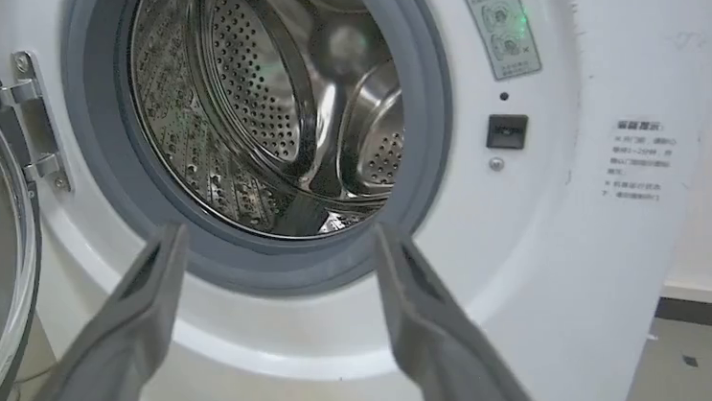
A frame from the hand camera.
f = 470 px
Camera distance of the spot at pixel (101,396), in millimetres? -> 64 mm
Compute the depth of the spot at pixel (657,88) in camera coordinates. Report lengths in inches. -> 10.7 in
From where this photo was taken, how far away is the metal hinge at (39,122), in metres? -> 0.408 m
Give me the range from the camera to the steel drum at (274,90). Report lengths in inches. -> 29.0 in
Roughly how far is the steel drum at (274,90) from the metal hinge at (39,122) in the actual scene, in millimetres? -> 385 mm
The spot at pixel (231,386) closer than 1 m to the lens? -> yes
